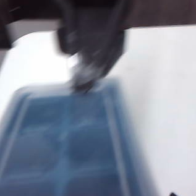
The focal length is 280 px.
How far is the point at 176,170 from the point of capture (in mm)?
352

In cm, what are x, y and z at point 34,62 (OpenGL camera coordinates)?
(-12.5, 7.0, -54.1)

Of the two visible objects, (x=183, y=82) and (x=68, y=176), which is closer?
(x=68, y=176)

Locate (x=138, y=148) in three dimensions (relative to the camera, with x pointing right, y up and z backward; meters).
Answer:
(0.054, -0.068, -0.380)

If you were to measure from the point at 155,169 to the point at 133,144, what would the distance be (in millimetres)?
44

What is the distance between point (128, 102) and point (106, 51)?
0.25 meters

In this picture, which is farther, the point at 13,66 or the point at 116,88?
the point at 13,66

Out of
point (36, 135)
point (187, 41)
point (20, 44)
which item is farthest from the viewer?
point (20, 44)

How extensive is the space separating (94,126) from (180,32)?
9.70 inches

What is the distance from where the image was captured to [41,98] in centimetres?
47.3

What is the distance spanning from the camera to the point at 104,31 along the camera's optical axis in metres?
0.19

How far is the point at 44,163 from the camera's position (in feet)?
1.27

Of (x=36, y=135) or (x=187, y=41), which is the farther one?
(x=187, y=41)

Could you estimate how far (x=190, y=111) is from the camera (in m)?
0.40

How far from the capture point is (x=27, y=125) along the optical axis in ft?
1.44

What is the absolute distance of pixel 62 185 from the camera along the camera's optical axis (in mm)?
363

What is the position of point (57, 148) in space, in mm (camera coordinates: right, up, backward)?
(-59, -72, -402)

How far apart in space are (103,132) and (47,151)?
0.279ft

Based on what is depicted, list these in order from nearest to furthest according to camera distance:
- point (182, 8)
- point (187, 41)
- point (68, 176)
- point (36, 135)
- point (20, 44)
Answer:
point (68, 176)
point (36, 135)
point (187, 41)
point (20, 44)
point (182, 8)

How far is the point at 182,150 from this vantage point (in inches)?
14.51

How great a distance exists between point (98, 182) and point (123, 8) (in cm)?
23.3

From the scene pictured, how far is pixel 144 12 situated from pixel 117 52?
1672 millimetres

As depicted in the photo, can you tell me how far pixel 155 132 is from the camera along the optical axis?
1.287ft
